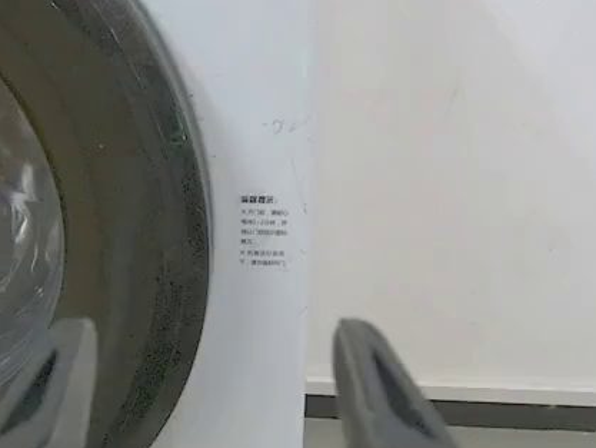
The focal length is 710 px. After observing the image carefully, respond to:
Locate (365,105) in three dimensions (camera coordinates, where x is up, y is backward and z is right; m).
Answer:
(0.144, -0.908, 0.079)

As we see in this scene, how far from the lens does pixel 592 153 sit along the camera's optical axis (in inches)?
36.66

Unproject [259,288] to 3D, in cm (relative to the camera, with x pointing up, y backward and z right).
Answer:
(-4.1, -44.7, -2.5)

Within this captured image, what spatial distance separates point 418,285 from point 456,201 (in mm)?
123

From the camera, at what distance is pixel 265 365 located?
1.520 feet

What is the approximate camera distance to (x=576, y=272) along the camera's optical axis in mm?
975

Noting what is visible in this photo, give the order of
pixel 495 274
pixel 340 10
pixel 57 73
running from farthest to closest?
pixel 495 274 → pixel 340 10 → pixel 57 73

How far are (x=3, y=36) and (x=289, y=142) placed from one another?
16.9 centimetres

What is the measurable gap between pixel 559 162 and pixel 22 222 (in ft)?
2.263

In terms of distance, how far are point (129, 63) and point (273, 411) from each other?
0.248m

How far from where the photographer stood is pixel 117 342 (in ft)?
1.352

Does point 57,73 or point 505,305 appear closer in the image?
point 57,73

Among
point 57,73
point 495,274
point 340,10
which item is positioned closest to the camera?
point 57,73

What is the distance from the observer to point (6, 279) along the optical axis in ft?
1.625

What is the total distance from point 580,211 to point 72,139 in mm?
743

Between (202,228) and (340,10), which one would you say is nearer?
(202,228)

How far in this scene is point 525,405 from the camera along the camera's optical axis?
102.9cm

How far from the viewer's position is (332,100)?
903 mm

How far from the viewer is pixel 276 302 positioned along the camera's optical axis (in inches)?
17.71

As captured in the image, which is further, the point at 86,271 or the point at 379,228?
the point at 379,228

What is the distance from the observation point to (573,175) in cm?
93.8

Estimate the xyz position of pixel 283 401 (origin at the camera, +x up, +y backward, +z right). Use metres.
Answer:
(-0.121, -0.472, -0.010)

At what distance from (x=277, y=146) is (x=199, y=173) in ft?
0.186
